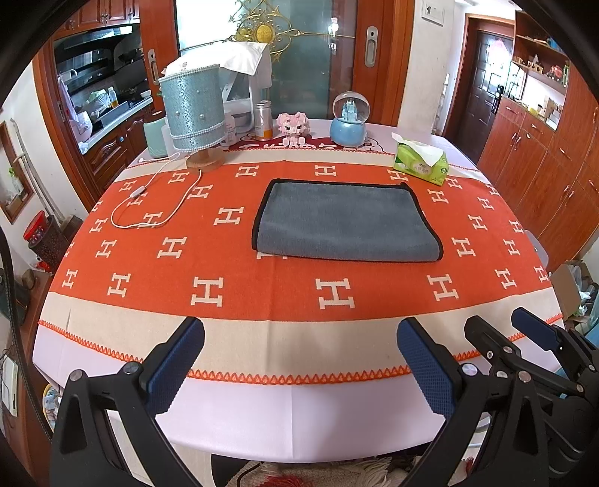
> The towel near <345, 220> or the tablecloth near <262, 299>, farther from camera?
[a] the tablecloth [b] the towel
[b] the towel
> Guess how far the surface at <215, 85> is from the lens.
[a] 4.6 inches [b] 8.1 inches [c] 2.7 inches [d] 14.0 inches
[d] 14.0 inches
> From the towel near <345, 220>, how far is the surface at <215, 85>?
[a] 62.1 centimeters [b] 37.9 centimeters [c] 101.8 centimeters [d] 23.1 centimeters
[b] 37.9 centimeters
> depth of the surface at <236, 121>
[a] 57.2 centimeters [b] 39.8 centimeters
[a] 57.2 centimeters
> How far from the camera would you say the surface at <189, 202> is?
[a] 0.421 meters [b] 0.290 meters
[a] 0.421 meters
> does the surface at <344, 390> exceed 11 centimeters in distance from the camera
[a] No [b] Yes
[b] Yes
